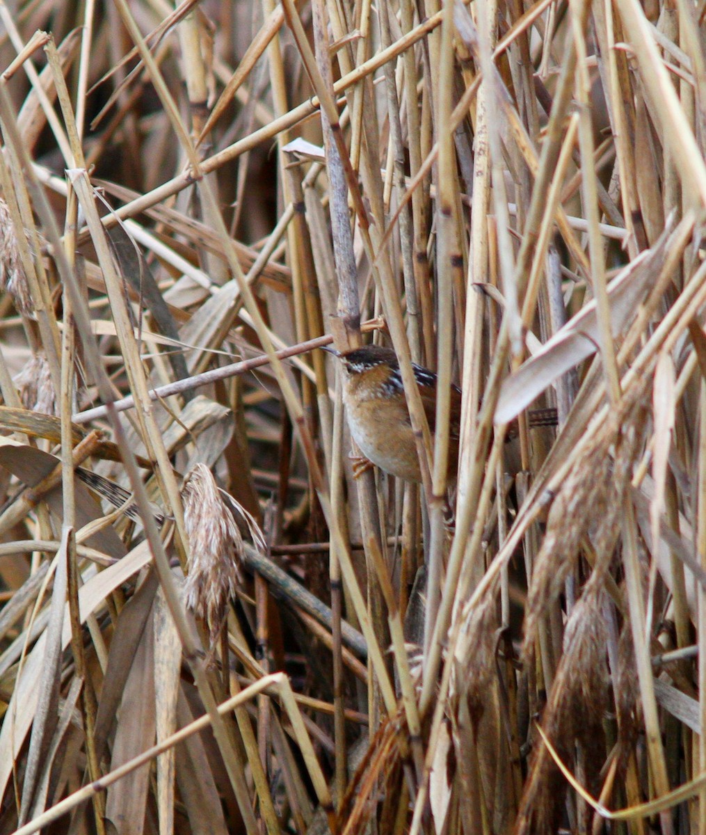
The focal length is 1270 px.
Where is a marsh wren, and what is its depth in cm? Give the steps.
Pixel: (392, 410)
Edge pixels: (325, 348), (554, 425)
Apparent span = sqrt((554 - 325)**2 + (425 - 348)**2) = 242 px
Physical span ~ 13.1 cm
Distance from the camera = focal length * physical span / apparent span = 1270 * 13.1 / 242 = 68.7 cm
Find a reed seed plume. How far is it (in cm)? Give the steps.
Pixel: (210, 548)
Edge pixels: (202, 463), (215, 634)
Apparent span = sqrt((215 - 202)**2 + (634 - 463)**2) = 171 px
Physical span ~ 7.3 cm
Distance from the camera = focal length * physical span / apparent span = 1270 * 7.3 / 171 = 54.2 cm
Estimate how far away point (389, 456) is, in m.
0.653
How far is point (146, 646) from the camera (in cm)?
63.0
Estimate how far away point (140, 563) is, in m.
0.607
